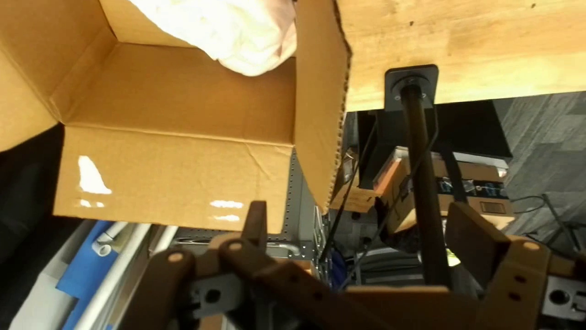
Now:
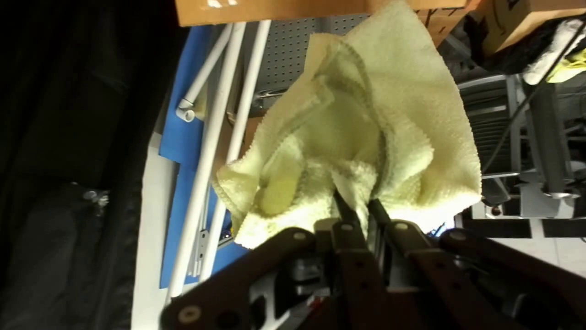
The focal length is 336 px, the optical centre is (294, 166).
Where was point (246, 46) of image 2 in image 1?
hidden
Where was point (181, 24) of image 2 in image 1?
[54, 213]
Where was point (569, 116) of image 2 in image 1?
hidden
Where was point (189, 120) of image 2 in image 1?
[104, 254]
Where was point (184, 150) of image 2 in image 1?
[87, 284]
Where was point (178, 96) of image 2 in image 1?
[99, 230]
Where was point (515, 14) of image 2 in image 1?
[405, 206]
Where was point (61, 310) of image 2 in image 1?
out of view
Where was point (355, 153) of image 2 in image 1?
out of view
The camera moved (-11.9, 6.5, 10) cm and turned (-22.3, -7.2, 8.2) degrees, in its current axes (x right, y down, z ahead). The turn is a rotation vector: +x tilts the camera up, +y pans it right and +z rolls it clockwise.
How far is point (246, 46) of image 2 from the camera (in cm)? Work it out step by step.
Same point in image 1: hidden, so can't triangulate
Depth ≈ 102.7 cm
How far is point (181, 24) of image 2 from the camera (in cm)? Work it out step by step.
Same point in image 1: (54, 213)
Lens distortion: small
Without the rotation = (54, 213) rotated by (22.3, 7.2, -8.2) degrees = (111, 111)
Shift in y = 111 - 24 = 87 px
Pixels from centre = 111 - 166 = -55 px
Depth = (focal length · move down - pixels from centre · move ahead) / shift = (336 · 6.5 - (-55) · 10) / 87 = (2184 - (-550)) / 87 = 2734 / 87 = 31.4 cm
